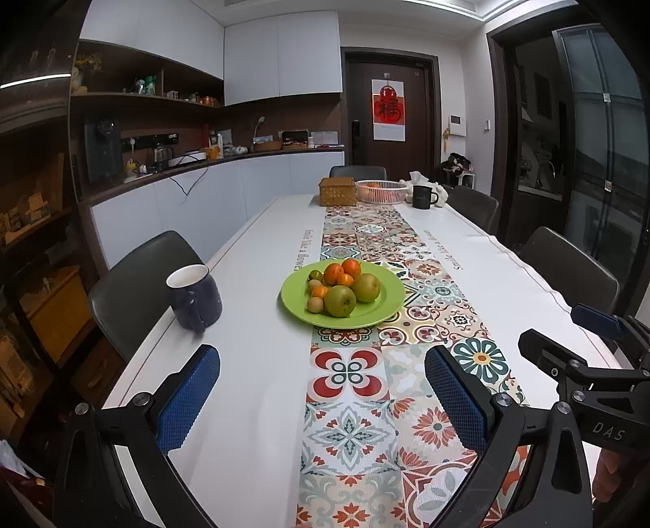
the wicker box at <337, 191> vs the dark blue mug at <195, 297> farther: wicker box
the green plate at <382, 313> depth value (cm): 38.4
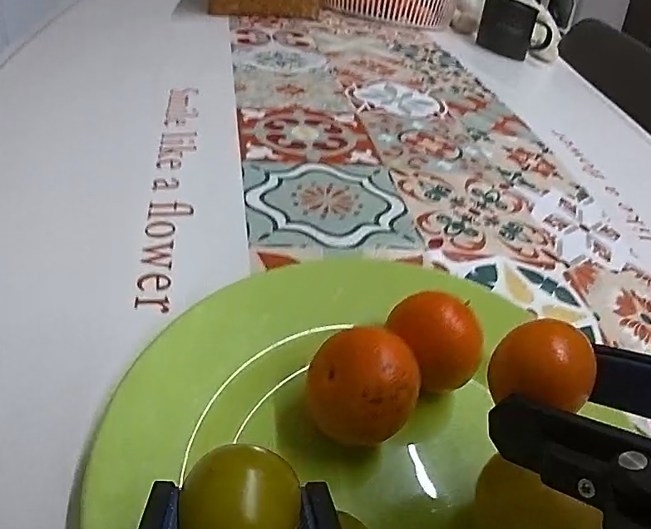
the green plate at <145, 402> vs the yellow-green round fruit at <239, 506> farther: green plate
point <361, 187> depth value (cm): 33.2
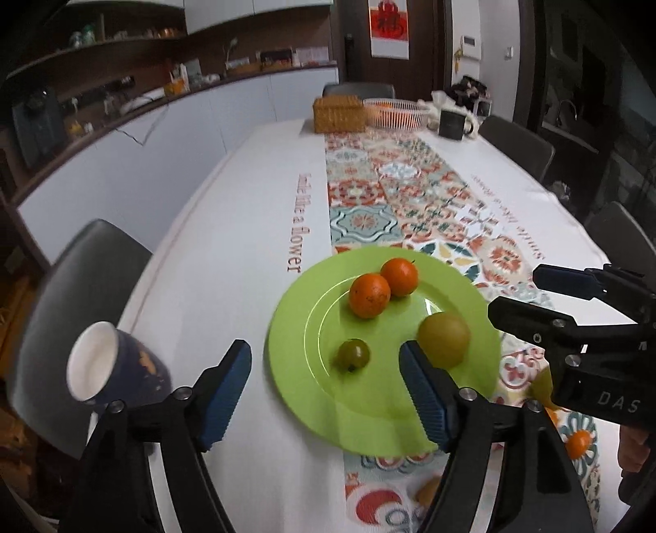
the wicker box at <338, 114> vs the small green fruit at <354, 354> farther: wicker box
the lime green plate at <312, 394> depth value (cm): 18.9
